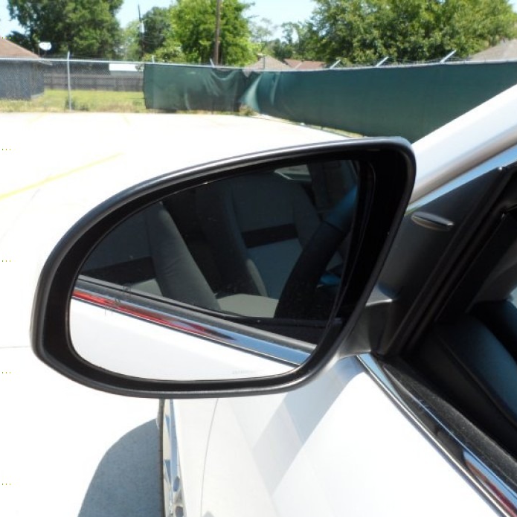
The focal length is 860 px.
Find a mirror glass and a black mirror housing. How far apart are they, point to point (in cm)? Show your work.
Mirror glass: at (221, 277), depth ≈ 50.4 cm
Black mirror housing: at (326, 340), depth ≈ 48.2 cm
Gap across the image ≈ 7.0 cm
Depth gap = 50.4 − 48.2 = 2.2 cm
Straight-line distance = √(gap across the image² + depth gap²) = √(7.0² + 2.2²) = 7.3 cm
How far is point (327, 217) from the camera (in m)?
0.500
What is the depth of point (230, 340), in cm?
49.5
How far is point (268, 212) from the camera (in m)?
0.523
